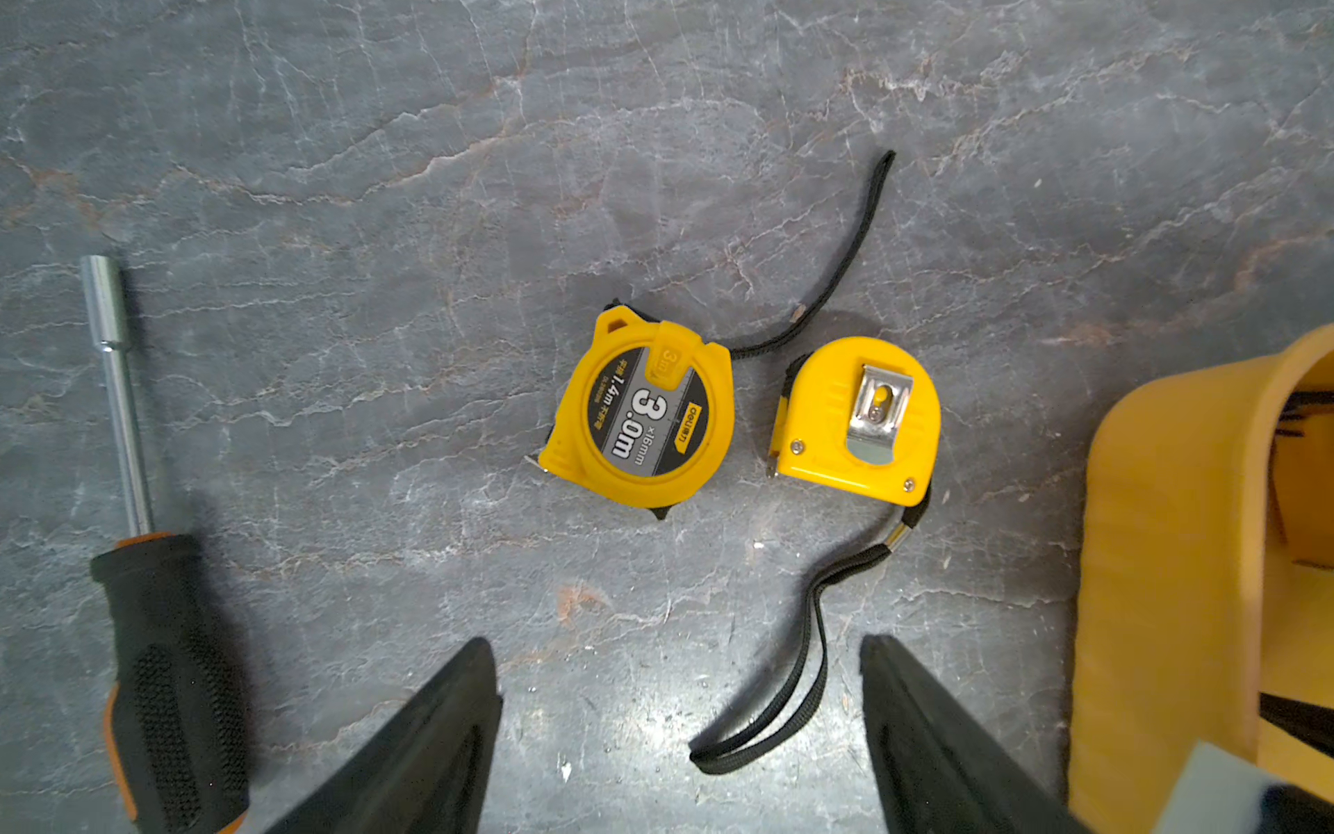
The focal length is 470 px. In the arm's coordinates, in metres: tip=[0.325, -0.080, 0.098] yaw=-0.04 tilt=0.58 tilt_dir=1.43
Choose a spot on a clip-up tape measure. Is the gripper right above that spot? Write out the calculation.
Clip-up tape measure: at (854, 424)
Spot straight below the gripper: (659, 567)
Offset right in the image ≈ 0.069 m
Offset up in the image ≈ 0.051 m
Image right, in the arm's axes = (cos(yaw), sin(yaw)) = (cos(-0.04), sin(-0.04)) = (0.999, -0.040)
Image up, in the arm's axes = (-sin(yaw), cos(yaw)) = (0.040, 0.999)
Move = offset right * image right + offset up * image up = 0.069 * (0.999, -0.040) + 0.051 * (0.040, 0.999) = (0.071, 0.048) m
New position = tip + move = (0.325, -0.080) + (0.071, 0.048) = (0.396, -0.032) m
Length of the move = sqrt(0.071^2 + 0.048^2) = 0.086 m
Lined up (within 0.02 m)? 0.086 >= 0.02, so no
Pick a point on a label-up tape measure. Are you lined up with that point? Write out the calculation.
Label-up tape measure: at (640, 420)
Spot straight below the gripper: (659, 567)
Offset right in the image ≈ -0.008 m
Offset up in the image ≈ 0.052 m
Image right, in the arm's axes = (cos(yaw), sin(yaw)) = (cos(-0.04), sin(-0.04)) = (0.999, -0.040)
Image up, in the arm's axes = (-sin(yaw), cos(yaw)) = (0.040, 0.999)
Move = offset right * image right + offset up * image up = -0.008 * (0.999, -0.040) + 0.052 * (0.040, 0.999) = (-0.006, 0.052) m
New position = tip + move = (0.325, -0.080) + (-0.006, 0.052) = (0.319, -0.028) m
Length of the move = sqrt((-0.006)^2 + 0.052^2) = 0.052 m
Lined up (within 0.02 m)? 0.052 >= 0.02, so no
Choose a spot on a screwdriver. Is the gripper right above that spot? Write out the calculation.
Screwdriver: at (133, 538)
Spot straight below the gripper: (659, 567)
Offset right in the image ≈ -0.179 m
Offset up in the image ≈ 0.016 m
Image right, in the arm's axes = (cos(yaw), sin(yaw)) = (cos(-0.04), sin(-0.04)) = (0.999, -0.040)
Image up, in the arm's axes = (-sin(yaw), cos(yaw)) = (0.040, 0.999)
Move = offset right * image right + offset up * image up = -0.179 * (0.999, -0.040) + 0.016 * (0.040, 0.999) = (-0.178, 0.023) m
New position = tip + move = (0.325, -0.080) + (-0.178, 0.023) = (0.147, -0.057) m
Length of the move = sqrt((-0.178)^2 + 0.023^2) = 0.179 m
Lined up (within 0.02 m)? 0.179 >= 0.02, so no
